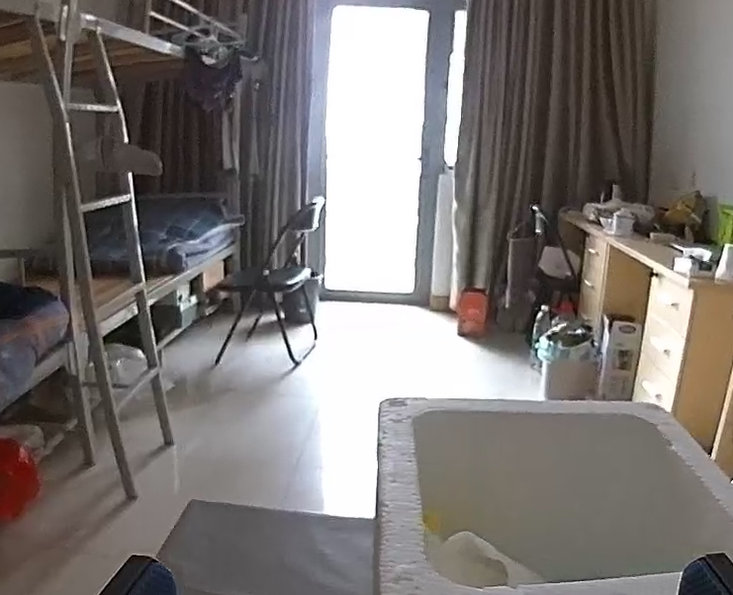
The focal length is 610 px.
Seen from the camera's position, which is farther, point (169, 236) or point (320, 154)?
point (320, 154)

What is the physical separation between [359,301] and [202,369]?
4.636ft

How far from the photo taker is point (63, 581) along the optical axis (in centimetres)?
132.9

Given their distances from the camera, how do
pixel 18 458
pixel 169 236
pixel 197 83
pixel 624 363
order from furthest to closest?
pixel 169 236, pixel 197 83, pixel 624 363, pixel 18 458

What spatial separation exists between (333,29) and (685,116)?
2.195m

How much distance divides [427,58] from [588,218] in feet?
4.924

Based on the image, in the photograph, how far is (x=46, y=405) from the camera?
82.52 inches

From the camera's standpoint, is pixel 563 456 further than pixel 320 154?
No

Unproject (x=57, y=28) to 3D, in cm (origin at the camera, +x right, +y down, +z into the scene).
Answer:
(-94.1, -84.0, 155.3)

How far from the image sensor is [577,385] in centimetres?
252.4

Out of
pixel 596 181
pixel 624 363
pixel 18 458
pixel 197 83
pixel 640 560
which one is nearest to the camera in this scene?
pixel 640 560

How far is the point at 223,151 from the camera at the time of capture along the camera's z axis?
3.281 meters

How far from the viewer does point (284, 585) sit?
1.328 feet

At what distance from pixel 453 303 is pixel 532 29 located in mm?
1808

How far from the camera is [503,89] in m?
3.498

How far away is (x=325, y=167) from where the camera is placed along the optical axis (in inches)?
150.68

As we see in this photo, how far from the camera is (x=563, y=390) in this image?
2.535 meters

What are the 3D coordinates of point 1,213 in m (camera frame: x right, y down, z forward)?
(-1.872, -0.485, 2.713)

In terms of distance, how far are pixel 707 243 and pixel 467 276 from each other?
1.504m

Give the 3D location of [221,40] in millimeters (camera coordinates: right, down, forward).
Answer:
(-804, -1413, 3052)

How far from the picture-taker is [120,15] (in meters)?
3.547

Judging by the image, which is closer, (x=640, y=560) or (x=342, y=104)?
(x=640, y=560)

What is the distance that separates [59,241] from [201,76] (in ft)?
4.278
